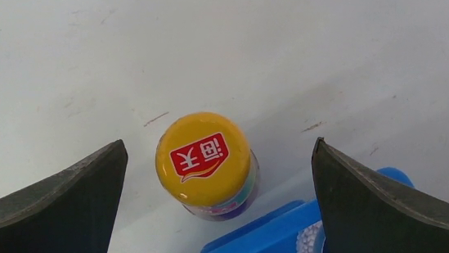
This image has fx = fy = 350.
Question: The orange-capped bottle at (204, 157) — depth, in cm? A rough figure will do.
Answer: I'd say 12 cm.

